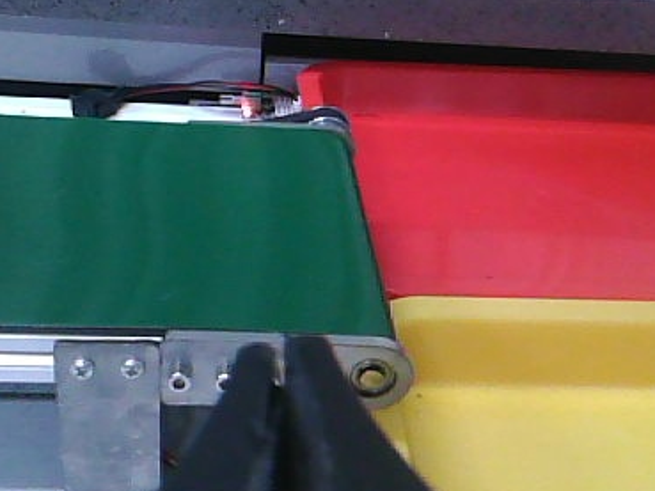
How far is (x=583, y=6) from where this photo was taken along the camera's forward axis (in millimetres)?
549

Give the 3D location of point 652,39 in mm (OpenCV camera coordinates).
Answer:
(209, -133, 564)

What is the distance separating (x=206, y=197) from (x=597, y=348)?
174mm

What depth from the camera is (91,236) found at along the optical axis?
1.062 ft

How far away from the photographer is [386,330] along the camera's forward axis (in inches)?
11.62

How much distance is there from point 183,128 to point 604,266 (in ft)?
0.757

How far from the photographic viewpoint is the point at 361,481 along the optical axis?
0.268 feet

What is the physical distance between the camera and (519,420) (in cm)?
36.2

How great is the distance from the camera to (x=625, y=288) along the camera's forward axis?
452mm

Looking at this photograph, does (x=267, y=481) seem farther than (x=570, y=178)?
No

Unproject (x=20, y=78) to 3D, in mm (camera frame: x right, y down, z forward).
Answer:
(-210, -114, 579)

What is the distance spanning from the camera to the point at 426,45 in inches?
22.85

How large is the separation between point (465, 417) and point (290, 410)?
27.8 cm

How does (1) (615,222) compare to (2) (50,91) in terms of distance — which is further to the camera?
(2) (50,91)

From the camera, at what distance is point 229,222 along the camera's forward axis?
0.341 metres

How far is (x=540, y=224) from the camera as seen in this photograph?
0.496 meters

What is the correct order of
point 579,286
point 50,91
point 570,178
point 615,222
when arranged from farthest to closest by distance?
1. point 50,91
2. point 570,178
3. point 615,222
4. point 579,286

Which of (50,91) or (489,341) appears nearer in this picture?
(489,341)

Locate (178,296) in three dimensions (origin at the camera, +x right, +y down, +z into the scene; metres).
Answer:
(-0.051, 0.018, 0.298)

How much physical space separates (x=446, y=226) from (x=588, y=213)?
0.091 metres

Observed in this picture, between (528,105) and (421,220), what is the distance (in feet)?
0.522

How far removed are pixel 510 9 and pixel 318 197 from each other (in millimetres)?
255

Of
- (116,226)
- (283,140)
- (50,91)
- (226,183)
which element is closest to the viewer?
(116,226)
